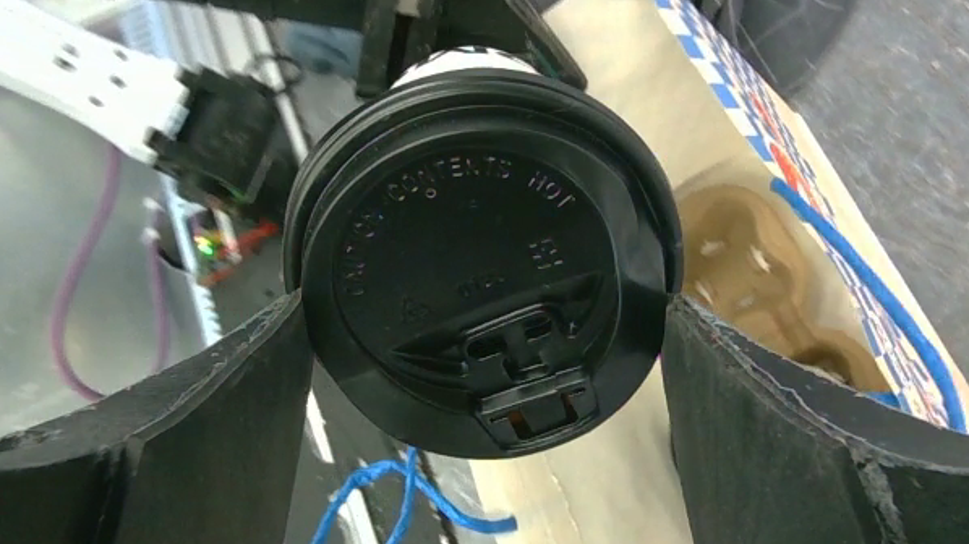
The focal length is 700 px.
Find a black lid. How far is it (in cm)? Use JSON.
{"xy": [482, 250], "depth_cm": 14.2}
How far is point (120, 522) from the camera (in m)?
0.07
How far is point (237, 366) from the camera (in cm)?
10.2
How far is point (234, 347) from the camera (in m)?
0.11
